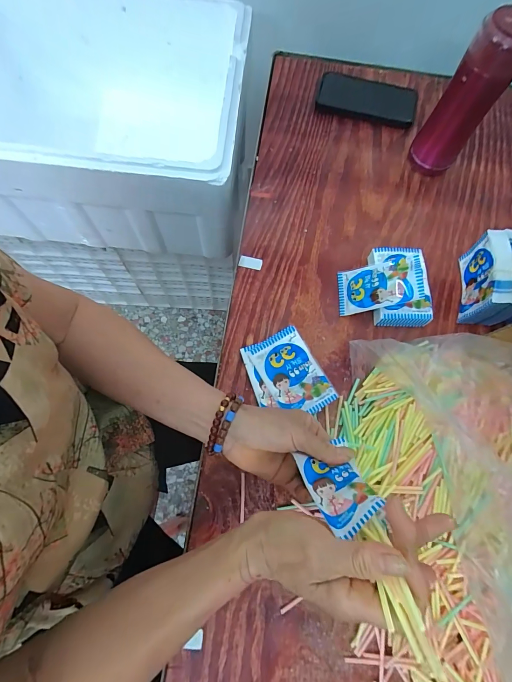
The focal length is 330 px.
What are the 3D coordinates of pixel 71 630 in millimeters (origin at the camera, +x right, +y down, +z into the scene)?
(-148, 233, 261)

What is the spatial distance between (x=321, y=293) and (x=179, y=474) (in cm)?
75.3

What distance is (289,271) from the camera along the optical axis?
46.7 centimetres

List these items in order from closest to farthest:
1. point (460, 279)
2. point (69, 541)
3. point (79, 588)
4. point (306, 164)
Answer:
point (69, 541), point (79, 588), point (460, 279), point (306, 164)

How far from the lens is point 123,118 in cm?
83.1

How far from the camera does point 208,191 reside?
51.3 centimetres

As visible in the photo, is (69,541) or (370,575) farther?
(69,541)

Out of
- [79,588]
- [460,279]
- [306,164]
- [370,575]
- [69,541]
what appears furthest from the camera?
[306,164]

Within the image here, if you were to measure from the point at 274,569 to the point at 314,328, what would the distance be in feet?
0.923

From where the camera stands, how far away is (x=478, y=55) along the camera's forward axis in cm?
38.1

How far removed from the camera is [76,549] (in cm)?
31.3

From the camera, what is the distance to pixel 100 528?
372mm

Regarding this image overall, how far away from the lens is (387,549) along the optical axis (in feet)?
0.711

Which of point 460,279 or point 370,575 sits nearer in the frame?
point 370,575

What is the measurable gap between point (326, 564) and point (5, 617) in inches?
8.09

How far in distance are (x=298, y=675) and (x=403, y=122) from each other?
77.5 centimetres

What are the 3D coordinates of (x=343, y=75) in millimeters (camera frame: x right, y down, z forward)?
(159, -482, 589)

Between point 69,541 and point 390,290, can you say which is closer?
point 69,541

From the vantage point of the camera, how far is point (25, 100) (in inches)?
30.95

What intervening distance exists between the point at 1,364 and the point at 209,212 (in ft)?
1.435

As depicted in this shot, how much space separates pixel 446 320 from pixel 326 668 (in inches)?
16.73

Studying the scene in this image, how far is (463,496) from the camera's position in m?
0.349

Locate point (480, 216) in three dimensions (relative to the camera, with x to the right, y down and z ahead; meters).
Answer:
(0.351, -0.194, 0.509)
